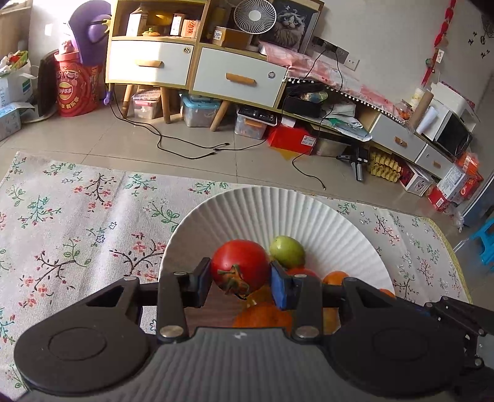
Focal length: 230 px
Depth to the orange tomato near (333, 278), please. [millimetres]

approx. 179 mm

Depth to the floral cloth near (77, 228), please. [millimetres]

approx. 180 mm

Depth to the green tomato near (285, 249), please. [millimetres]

approx. 190 mm

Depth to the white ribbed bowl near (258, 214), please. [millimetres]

approx. 214 mm

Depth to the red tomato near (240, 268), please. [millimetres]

approx. 131 mm

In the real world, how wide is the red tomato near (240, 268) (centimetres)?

approx. 3.6 cm

